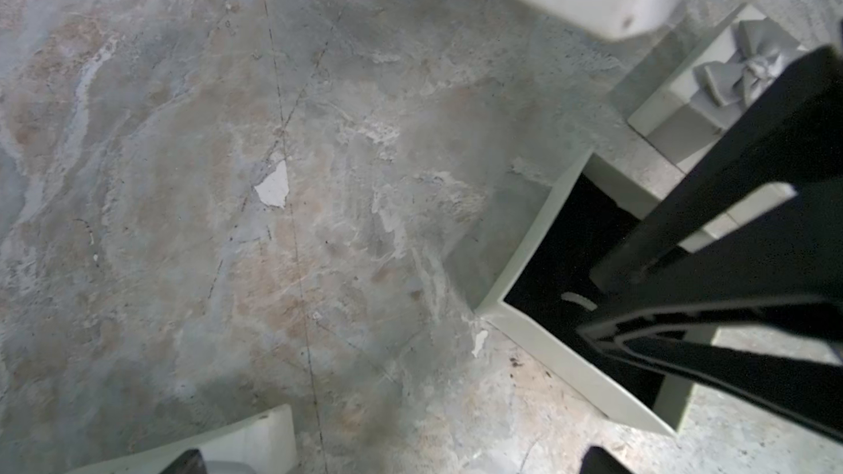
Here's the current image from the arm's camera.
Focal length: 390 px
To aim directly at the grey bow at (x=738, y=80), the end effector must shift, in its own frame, up.
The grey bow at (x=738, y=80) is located 20.9 centimetres from the end effector's fingertips.
